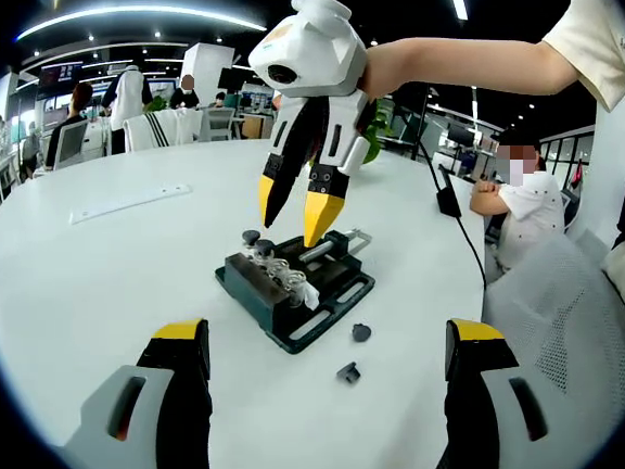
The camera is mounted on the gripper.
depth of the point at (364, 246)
36.9 centimetres

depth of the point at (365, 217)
47.5 centimetres

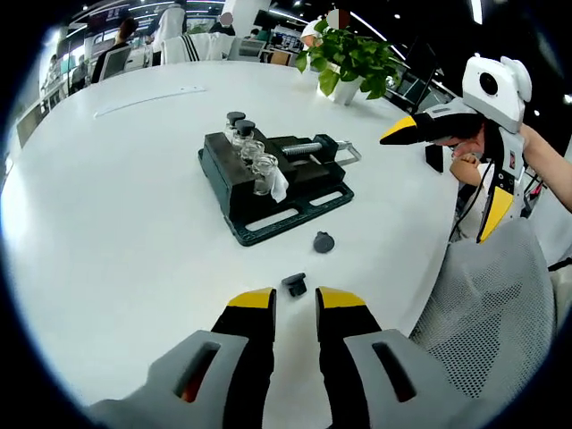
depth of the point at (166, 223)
13.8 centimetres

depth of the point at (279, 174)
14.7 centimetres

